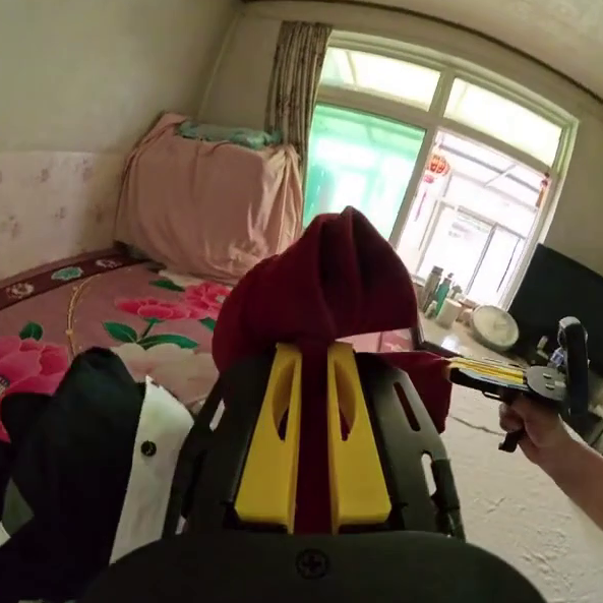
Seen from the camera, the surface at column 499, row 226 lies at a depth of 1.89 metres.
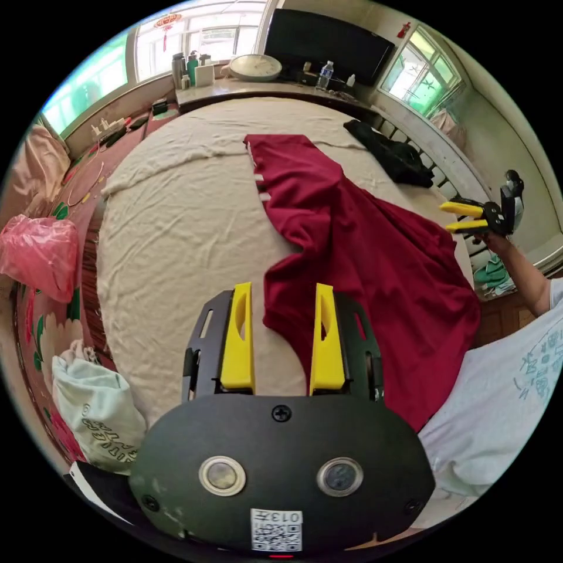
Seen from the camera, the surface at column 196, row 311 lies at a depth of 0.21 metres.
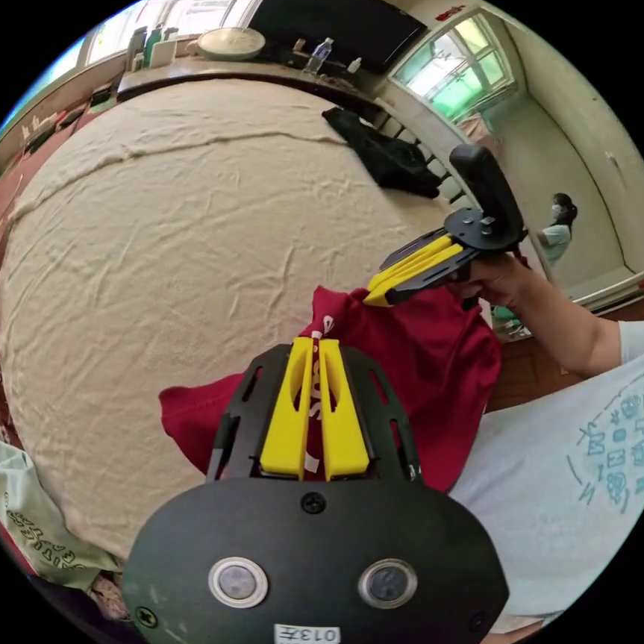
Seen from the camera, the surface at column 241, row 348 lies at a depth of 0.21 metres.
